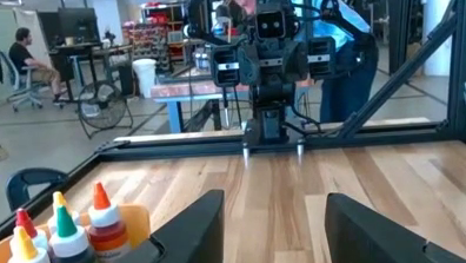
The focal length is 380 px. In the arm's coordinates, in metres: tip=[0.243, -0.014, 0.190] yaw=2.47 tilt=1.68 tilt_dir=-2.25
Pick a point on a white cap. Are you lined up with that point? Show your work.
White cap: at (71, 245)
Where the gripper would land if it went straight down: below the picture
Offset right in the picture ≈ -0.166 m
Offset up in the picture ≈ 0.183 m
Picture right, in the arm's axes = (cos(yaw), sin(yaw)) = (cos(2.47), sin(2.47)) = (-0.783, 0.622)
Picture up, in the arm's axes = (-sin(yaw), cos(yaw)) = (-0.622, -0.783)
Move = offset right × picture right + offset up × picture up = -0.166 × (-0.783, 0.622) + 0.183 × (-0.622, -0.783) = (0.016, -0.247) m
New position = tip + move = (0.243, -0.014) + (0.016, -0.247) = (0.259, -0.261) m
Length of the move = √(0.016² + (-0.247)²) = 0.248 m
Lined up (within 0.02 m)? 0.248 ≥ 0.02, so no
